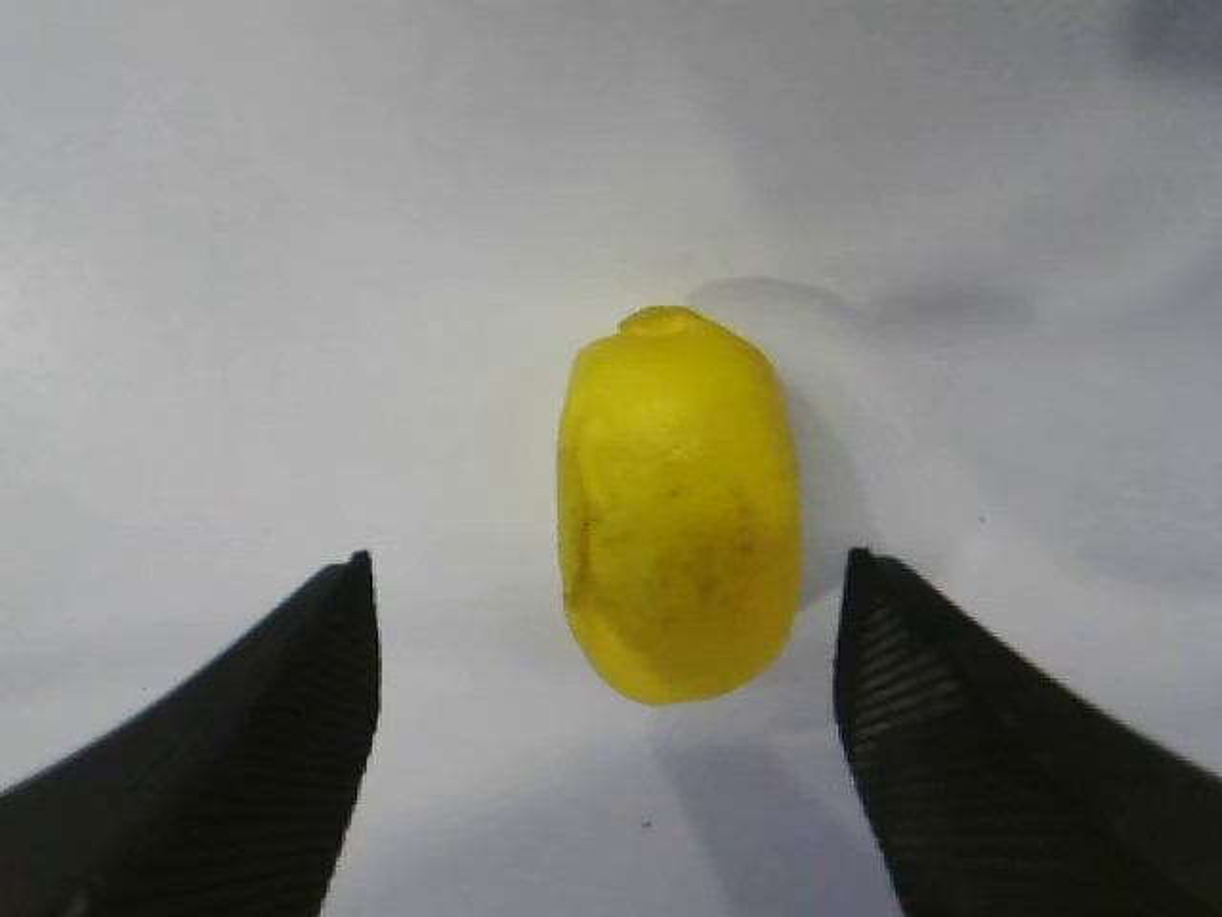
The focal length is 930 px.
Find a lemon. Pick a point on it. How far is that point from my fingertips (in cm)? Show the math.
Where the fingertips would meet: at (606, 619), depth ≈ 12.1 cm
Lemon: at (680, 507), depth ≈ 14.2 cm
Forward = object depth − fingertip depth = 14.2 − 12.1 = 2.1 cm
Right of the fingertips ≈ 1.1 cm
Down from the fingertips ≈ -1.3 cm
Total distance = √(forward² + right² + down²) = √(2.1² + 1.1² + (-1.3)²) = 2.7 cm
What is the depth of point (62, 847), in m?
0.062
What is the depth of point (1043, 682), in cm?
8.8
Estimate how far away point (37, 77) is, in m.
0.176
